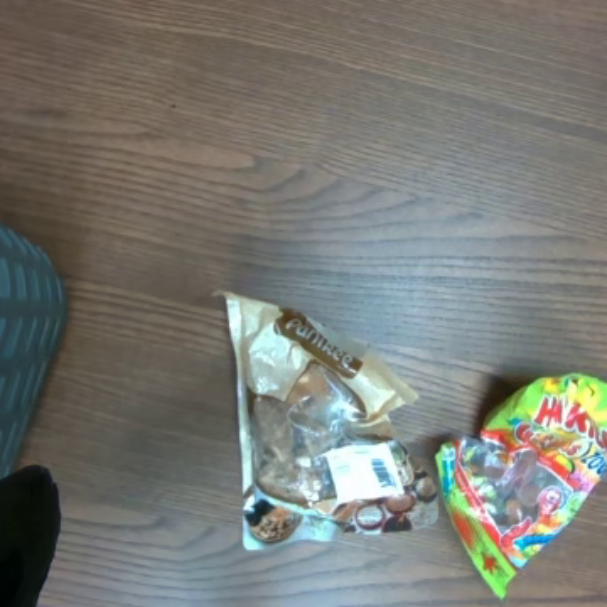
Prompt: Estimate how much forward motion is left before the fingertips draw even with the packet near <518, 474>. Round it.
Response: 23 centimeters

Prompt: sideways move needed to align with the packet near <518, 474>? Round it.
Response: 13 centimeters right

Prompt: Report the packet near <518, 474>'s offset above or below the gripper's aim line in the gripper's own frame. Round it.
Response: 22 centimeters down

